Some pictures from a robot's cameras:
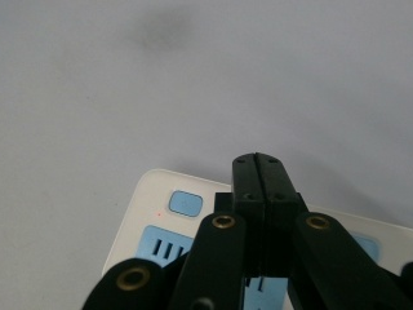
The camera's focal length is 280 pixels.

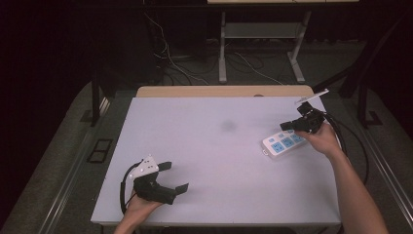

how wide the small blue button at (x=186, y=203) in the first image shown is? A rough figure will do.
11 millimetres

